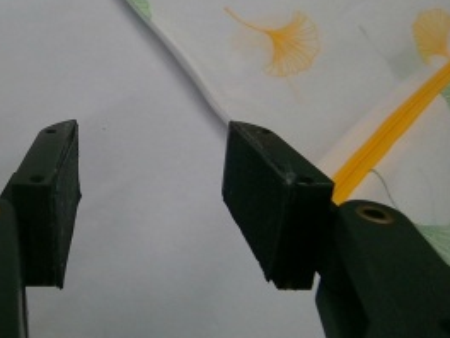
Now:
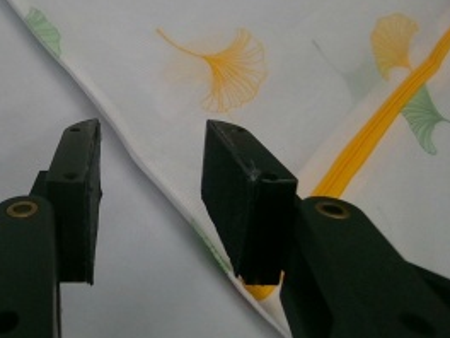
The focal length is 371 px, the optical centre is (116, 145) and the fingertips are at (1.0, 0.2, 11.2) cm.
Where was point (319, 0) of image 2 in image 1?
out of view
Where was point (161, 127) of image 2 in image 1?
[232, 83]
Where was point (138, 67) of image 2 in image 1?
[212, 34]
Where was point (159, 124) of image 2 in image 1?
[230, 81]
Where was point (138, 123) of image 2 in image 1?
[214, 78]
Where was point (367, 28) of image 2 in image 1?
[408, 19]
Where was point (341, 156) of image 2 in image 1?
[385, 123]
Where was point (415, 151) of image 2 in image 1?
out of view
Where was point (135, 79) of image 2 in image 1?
[210, 43]
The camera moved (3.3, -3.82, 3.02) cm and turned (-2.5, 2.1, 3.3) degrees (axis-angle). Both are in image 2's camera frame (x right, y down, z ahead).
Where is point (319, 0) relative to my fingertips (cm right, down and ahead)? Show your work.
Same point in image 1: out of view, so can't triangulate
Estimated depth ~ 24.0 cm
Right of the camera ~ 13.3 cm
Down from the camera ~ -9.4 cm
Offset = (right, down, depth) - fingertips = (13.3, -9.4, 24.0) - (1.0, 0.2, 11.2) = (12.3, -9.6, 12.8) cm
If I closed now, would that point be between the fingertips? no
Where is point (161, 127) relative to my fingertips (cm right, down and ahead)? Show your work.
Same point in image 1: (232, 83)
Lens distortion: small
Corrected for the turn = (232, 83) rotated by (2.5, -2.1, -3.3) degrees = (214, 61)
Disparity in y = 61 - 127 = -66 px
Pixels from centre = 61 - 145 = -84 px
Depth = (focal length * move down - pixels from centre * move ahead) / disparity = (371 * (-3.82) - (-84) * 3.02) / (-66) = (-1417.22 - (-253.68)) / (-66) = -1163.54 / (-66) = 17.6 cm
Right of the camera = (x - centre x) * depth / focal length = (161 - 116) * 17.6 / 371 = 2.1 cm
Down from the camera = (y - centre y) * depth / focal length = (127 - 145) * 17.6 / 371 = -0.9 cm
Offset = (right, down, depth) - fingertips = (2.1, -0.9, 17.6) - (1.0, 0.2, 11.2) = (1.1, -1.1, 6.4) cm
If I closed now, would that point be between the fingertips? no
